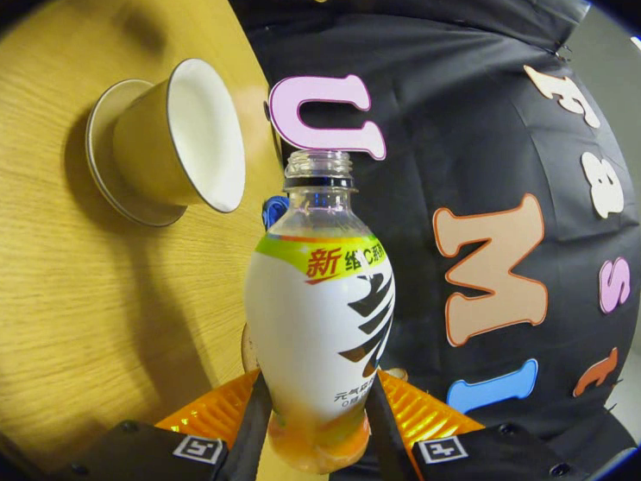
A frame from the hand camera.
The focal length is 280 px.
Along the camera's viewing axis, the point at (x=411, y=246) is 639 mm out.
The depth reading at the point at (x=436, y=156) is 640 mm.
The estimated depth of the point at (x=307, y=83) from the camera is 625 mm.
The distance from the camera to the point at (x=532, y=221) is 587 mm.
